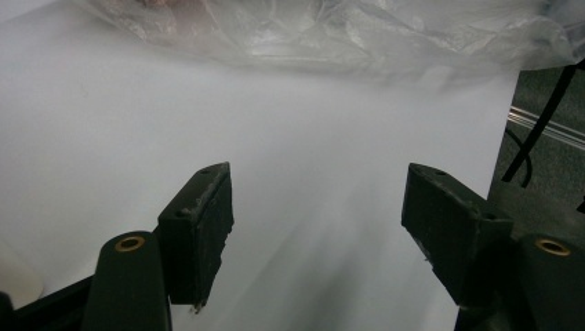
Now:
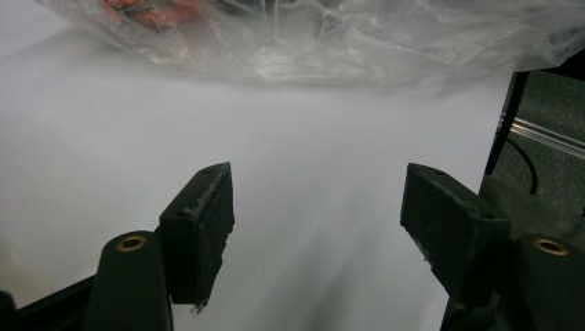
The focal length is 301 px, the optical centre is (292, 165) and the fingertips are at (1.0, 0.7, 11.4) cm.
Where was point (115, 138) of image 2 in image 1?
[107, 123]
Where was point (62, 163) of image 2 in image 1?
[53, 149]
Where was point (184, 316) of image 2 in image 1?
[182, 316]
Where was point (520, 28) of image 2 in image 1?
[533, 18]
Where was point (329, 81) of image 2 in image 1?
[327, 67]
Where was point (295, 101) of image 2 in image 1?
[292, 86]
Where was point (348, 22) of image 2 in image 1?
[349, 2]
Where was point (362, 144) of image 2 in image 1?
[363, 136]
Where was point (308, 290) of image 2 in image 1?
[308, 289]
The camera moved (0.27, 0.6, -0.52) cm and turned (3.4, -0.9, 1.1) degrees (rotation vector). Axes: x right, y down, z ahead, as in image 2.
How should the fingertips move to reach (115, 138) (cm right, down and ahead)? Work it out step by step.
In image 1: (107, 123)
Lens distortion: small
Without the rotation = (107, 123) rotated by (-3.4, 0.9, -1.1) degrees = (114, 145)
Parallax in y = 145 - 138 = 7 px, too small to triangulate
Depth by eye ≈ 19.1 cm
Right of the camera ≈ -11.4 cm
Down from the camera ≈ -1.7 cm
From the fingertips = (right, down, depth) - fingertips = (-11.4, -1.7, 19.1) - (1.0, 0.7, 11.4) = (-12.4, -2.4, 7.7) cm
Would closing now pinch that exact spot? no
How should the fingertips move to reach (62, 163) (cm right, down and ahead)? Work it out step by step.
In image 1: (53, 149)
Lens distortion: small
Without the rotation = (53, 149) rotated by (-3.4, 0.9, -1.1) degrees = (61, 171)
Parallax in y = 171 - 163 = 8 px, too small to triangulate
Depth by eye ≈ 17.9 cm
Right of the camera ≈ -13.9 cm
Down from the camera ≈ -0.1 cm
From the fingertips = (right, down, depth) - fingertips = (-13.9, -0.1, 17.9) - (1.0, 0.7, 11.4) = (-14.9, -0.8, 6.5) cm
Would closing now pinch that exact spot? no
